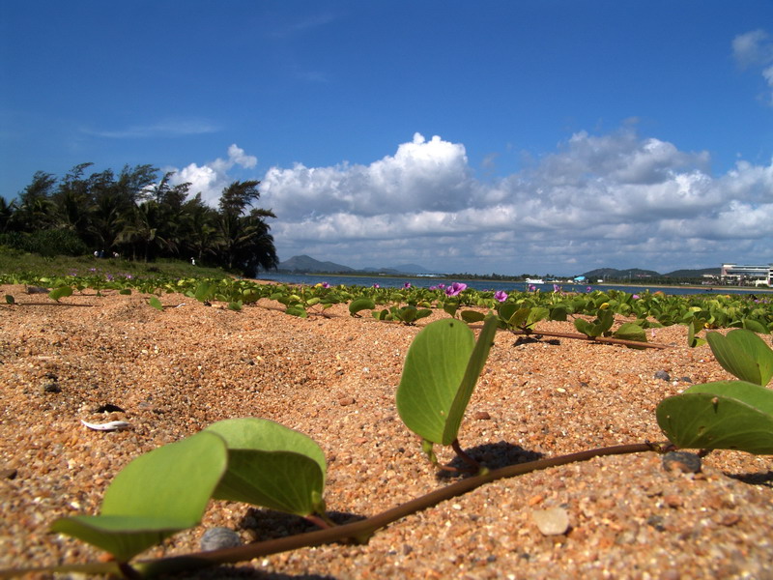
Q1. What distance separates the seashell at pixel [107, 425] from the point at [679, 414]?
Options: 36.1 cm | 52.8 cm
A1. 36.1 cm

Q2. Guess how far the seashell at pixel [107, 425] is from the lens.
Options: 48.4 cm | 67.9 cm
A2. 48.4 cm

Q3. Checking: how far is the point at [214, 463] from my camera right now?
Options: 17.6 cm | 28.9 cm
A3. 28.9 cm

